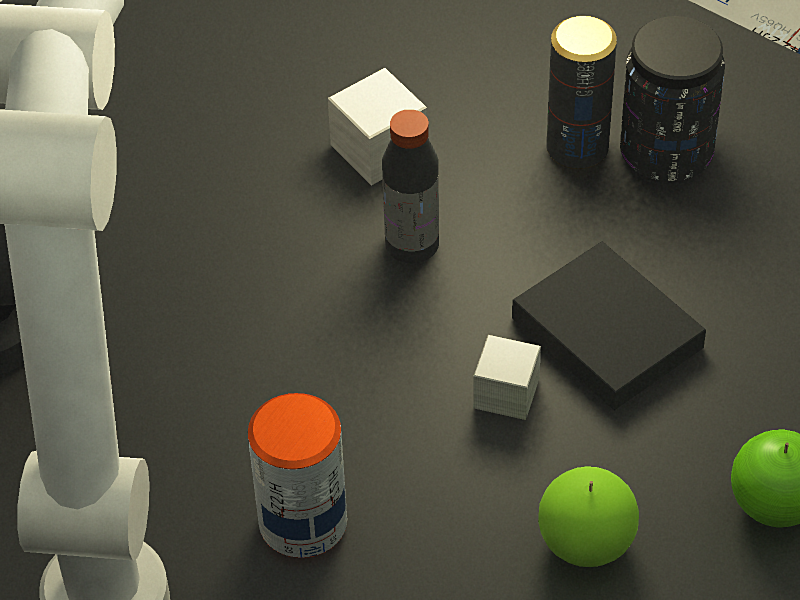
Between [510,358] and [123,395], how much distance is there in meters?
0.30

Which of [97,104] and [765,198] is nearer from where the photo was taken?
[97,104]

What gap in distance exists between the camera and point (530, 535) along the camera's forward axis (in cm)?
165.6

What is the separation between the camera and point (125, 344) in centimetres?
177.9

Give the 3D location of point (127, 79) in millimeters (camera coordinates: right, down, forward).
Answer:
(-241, -195, 1970)

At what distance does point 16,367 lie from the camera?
1761 mm

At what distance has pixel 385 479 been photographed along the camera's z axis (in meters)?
1.69

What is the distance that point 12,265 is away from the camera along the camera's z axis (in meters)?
1.37

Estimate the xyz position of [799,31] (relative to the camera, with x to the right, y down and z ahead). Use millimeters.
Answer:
(564, -379, 3149)

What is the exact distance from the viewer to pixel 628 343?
1.74m

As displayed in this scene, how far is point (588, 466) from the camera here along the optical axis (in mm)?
1695

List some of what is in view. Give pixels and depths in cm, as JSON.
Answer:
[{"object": "box", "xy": [608, 325], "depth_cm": 175.0}, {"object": "jar", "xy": [672, 98], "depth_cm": 179.6}]

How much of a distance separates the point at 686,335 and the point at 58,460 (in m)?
0.54

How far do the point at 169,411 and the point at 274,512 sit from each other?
172mm

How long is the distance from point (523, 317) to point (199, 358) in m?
0.26

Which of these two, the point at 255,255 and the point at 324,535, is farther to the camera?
the point at 255,255

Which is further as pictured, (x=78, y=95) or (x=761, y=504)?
(x=761, y=504)

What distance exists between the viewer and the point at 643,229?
6.056 feet
